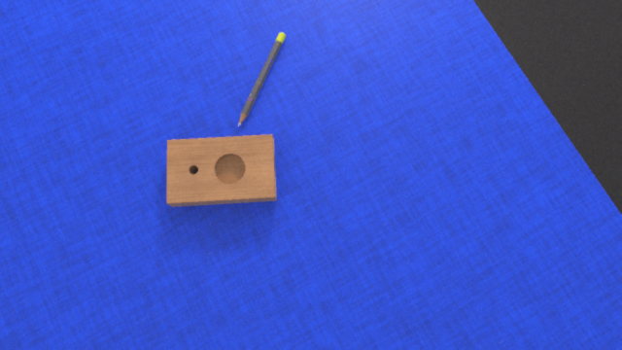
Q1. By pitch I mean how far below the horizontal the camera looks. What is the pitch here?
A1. about 78°

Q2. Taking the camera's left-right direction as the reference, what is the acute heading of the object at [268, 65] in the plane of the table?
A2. about 67°

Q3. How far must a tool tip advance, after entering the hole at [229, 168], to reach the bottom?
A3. about 10 millimetres

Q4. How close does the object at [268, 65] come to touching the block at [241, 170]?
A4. about 19 millimetres

